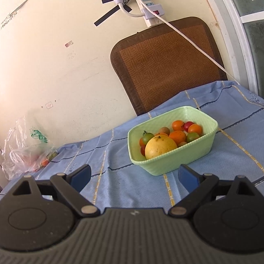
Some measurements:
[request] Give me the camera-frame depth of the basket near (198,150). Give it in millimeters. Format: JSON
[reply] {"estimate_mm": 246}
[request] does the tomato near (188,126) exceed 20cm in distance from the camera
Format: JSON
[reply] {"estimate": true}
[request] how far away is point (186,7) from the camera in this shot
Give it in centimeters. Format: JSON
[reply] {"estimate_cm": 38.4}
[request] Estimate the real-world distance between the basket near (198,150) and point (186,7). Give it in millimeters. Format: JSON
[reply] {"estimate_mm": 511}
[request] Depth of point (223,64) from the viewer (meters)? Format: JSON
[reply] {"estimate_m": 0.467}
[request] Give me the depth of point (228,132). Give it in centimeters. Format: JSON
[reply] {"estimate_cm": 28.1}
